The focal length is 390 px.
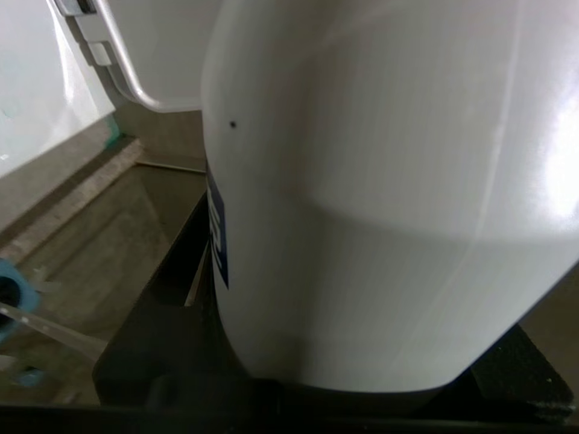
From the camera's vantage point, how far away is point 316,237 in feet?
0.169

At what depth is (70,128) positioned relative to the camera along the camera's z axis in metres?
0.330

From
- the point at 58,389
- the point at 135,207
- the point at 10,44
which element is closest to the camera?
the point at 10,44

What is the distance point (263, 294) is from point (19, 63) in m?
0.323

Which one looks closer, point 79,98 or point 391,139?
point 391,139

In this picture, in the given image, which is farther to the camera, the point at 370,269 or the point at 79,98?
the point at 79,98

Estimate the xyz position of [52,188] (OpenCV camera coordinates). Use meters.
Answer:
(-0.463, -0.056, 0.740)

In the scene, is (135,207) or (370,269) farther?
(135,207)

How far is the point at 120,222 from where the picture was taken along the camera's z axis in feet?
2.906

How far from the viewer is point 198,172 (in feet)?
2.624

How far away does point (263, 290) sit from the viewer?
6.1 cm

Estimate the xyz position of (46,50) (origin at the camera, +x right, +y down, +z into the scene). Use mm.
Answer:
(-192, -132, 299)

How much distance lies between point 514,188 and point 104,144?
0.903m

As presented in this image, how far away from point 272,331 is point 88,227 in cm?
83.4

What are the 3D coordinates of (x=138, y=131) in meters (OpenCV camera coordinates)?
(-0.329, -0.186, 0.831)

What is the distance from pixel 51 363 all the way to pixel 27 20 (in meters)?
0.442

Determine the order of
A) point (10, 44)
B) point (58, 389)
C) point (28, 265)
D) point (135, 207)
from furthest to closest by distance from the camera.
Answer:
point (135, 207) → point (28, 265) → point (58, 389) → point (10, 44)

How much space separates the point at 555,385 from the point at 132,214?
946 millimetres

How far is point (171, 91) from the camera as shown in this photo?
335mm

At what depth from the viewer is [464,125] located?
0.150 ft

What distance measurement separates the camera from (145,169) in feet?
2.777

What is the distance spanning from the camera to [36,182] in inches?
27.97
